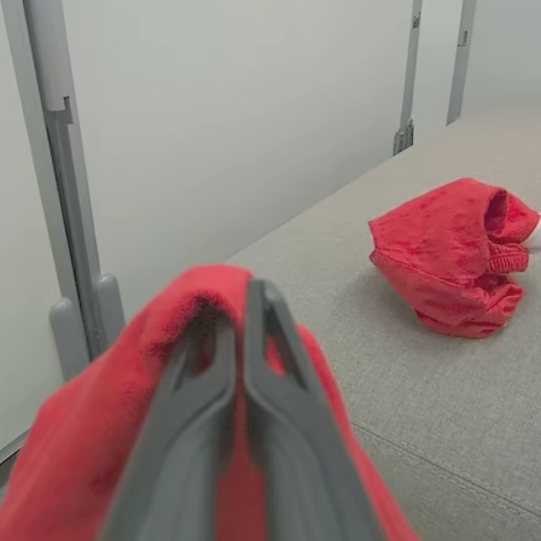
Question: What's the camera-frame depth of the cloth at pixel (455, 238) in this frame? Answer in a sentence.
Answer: From where the picture was taken, the cloth at pixel (455, 238) is about 0.450 metres away.

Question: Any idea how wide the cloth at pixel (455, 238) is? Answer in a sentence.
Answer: To fit around the cloth at pixel (455, 238), the fingers should spread 0.124 metres.

